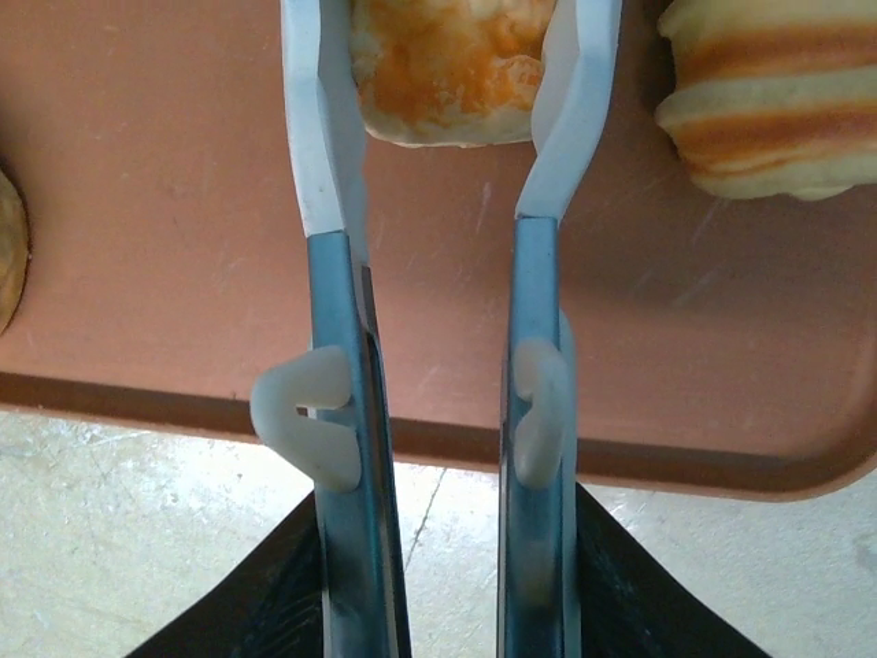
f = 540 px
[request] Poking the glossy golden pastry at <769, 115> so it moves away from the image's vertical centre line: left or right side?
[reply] Left.
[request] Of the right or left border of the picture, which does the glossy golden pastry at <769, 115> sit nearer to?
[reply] Right.
